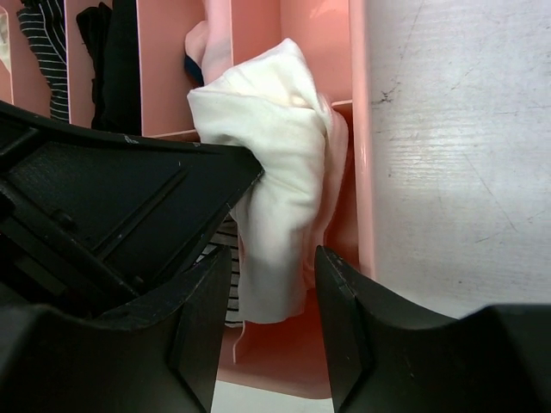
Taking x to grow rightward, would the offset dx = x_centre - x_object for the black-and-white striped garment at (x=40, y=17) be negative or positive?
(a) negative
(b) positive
b
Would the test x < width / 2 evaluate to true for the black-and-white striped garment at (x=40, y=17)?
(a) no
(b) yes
b
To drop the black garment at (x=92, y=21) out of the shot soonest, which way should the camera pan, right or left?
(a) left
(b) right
b
